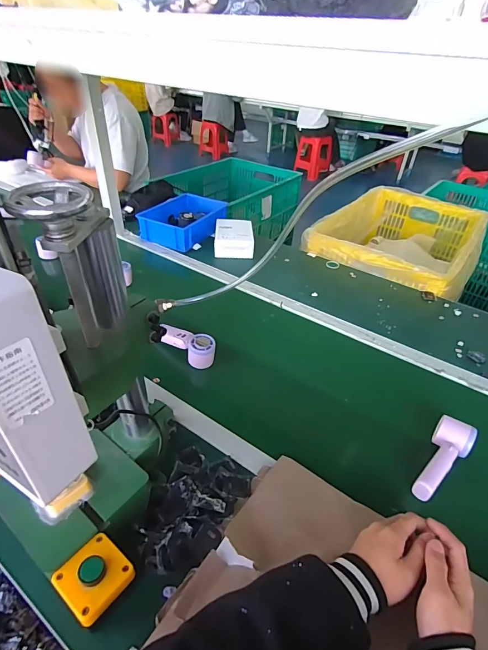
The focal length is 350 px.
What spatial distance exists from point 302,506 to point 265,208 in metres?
1.34

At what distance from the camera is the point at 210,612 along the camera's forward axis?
38.1 cm

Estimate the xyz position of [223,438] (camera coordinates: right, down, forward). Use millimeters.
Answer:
(-35, 200, 618)

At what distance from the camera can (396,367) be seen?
806 mm

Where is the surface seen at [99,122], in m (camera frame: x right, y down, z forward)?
(-0.411, -0.579, 1.021)

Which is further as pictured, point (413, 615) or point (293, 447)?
point (293, 447)

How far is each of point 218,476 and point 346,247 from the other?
814 mm

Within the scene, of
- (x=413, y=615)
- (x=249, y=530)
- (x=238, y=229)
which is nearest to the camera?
(x=413, y=615)

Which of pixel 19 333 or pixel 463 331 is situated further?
pixel 463 331

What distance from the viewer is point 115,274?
38.8 centimetres

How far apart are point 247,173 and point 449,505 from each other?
1.71 meters

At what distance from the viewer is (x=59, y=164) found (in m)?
1.55

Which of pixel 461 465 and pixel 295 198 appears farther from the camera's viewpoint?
pixel 295 198

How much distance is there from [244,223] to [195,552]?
38.76 inches

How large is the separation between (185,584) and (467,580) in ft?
1.08

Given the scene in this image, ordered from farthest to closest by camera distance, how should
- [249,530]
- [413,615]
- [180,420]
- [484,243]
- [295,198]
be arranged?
[295,198]
[484,243]
[180,420]
[249,530]
[413,615]

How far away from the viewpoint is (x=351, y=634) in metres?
0.36

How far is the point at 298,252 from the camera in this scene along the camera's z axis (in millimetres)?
1221

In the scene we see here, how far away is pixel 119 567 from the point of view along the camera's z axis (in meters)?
0.41

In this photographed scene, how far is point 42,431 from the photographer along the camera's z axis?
0.22 metres

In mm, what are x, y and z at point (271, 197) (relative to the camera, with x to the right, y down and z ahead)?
(122, -572, 1589)

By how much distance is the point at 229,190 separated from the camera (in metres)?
1.95

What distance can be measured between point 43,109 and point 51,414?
1737mm
